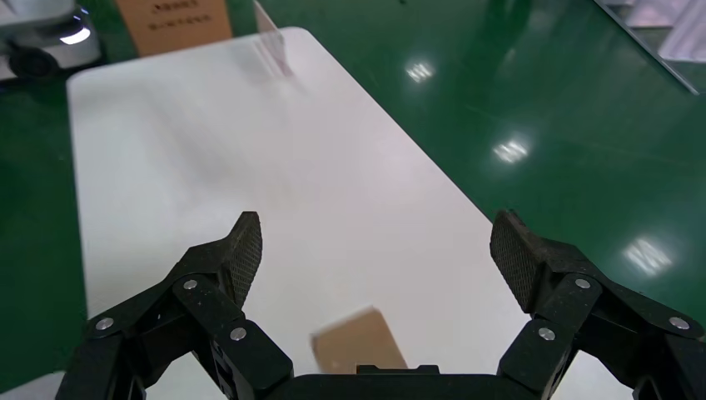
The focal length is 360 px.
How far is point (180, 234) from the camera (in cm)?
52.9
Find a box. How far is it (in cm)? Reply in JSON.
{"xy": [355, 350], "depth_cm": 22.6}
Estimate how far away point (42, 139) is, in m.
1.40
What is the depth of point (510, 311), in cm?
45.5
